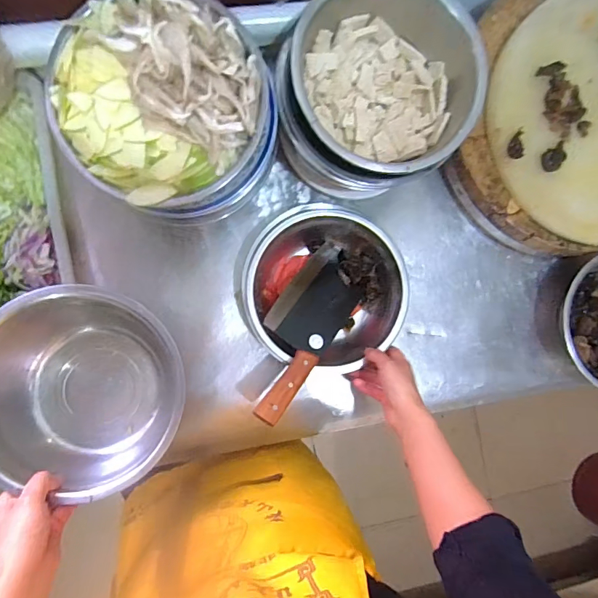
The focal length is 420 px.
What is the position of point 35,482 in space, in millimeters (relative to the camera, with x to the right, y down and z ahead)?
(-273, 192, 424)

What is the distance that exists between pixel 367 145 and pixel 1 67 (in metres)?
0.484

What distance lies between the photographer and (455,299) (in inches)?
27.93

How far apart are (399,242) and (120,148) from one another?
431mm

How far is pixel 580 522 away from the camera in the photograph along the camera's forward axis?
1.548m

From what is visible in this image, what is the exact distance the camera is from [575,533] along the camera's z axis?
1.564 meters

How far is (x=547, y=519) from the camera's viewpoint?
162.7cm

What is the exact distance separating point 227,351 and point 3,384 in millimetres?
291

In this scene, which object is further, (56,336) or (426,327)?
(426,327)

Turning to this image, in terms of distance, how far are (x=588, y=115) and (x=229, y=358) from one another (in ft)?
2.069

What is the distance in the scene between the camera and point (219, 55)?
1.559ft

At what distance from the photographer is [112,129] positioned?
47.1cm

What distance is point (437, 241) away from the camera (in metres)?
0.709

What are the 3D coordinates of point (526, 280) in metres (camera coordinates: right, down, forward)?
(0.385, -0.027, 0.723)

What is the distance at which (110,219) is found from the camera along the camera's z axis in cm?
64.3

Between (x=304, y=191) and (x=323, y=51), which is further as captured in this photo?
(x=304, y=191)

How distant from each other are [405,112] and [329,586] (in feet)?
1.870

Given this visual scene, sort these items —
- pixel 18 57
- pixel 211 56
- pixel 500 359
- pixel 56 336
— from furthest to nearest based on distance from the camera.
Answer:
pixel 500 359 → pixel 18 57 → pixel 56 336 → pixel 211 56

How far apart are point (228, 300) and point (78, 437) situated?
28.0cm

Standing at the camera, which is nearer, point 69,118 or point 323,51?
point 69,118

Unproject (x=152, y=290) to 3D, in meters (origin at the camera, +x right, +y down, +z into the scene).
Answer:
(-0.228, -0.011, 0.667)

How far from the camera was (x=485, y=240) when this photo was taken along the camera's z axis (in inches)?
28.32

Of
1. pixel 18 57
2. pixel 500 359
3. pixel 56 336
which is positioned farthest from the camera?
pixel 500 359
